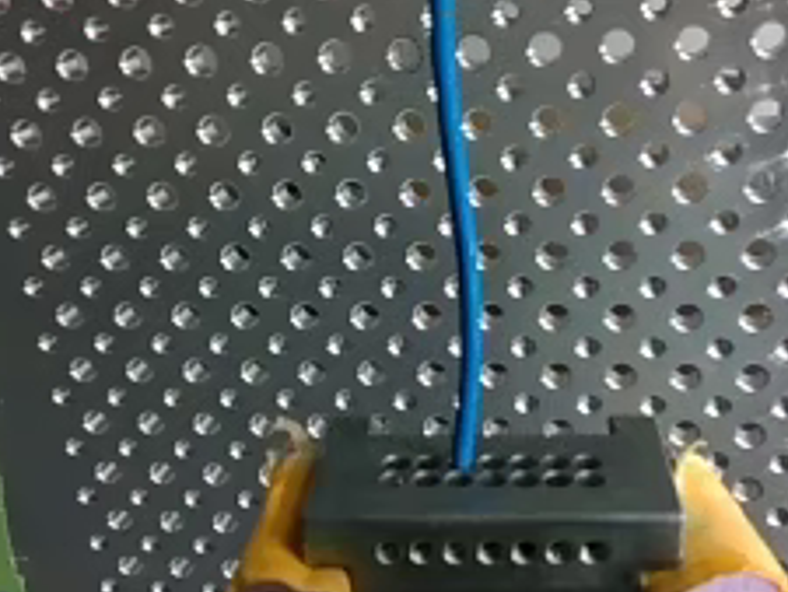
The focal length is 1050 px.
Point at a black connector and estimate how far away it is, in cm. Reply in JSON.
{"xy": [492, 509], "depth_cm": 11.4}
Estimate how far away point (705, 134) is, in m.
0.295
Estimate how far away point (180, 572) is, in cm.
39.1
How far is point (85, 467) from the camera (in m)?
0.375
